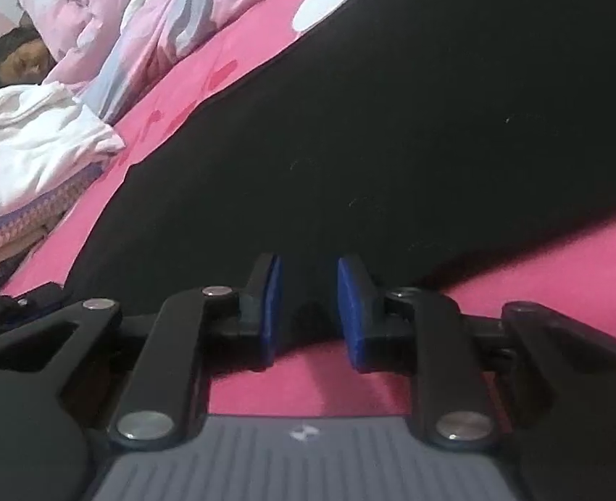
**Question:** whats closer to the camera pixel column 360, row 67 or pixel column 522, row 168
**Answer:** That would be pixel column 522, row 168.

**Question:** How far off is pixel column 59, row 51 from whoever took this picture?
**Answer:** The camera is 108 centimeters from pixel column 59, row 51.

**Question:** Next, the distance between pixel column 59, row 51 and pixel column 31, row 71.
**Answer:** About 17 centimeters, straight-line.

